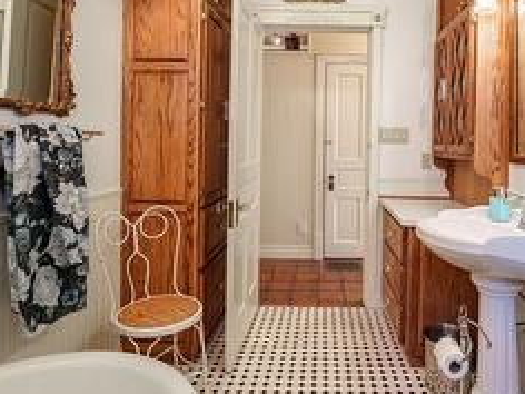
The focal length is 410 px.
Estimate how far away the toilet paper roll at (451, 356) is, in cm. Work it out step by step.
Endpoints: (450, 337), (450, 380)
Real size ~ 15.5 cm
Size in the image = 380 - 337 = 43 px
Depth = focal length * real size / size in the image = 410 * 15.5 / 43 = 147.8 cm
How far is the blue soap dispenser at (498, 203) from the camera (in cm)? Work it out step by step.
Endpoints: (499, 187), (499, 223)
Real size ~ 16.3 cm
Size in the image = 223 - 187 = 36 px
Depth = focal length * real size / size in the image = 410 * 16.3 / 36 = 185.6 cm
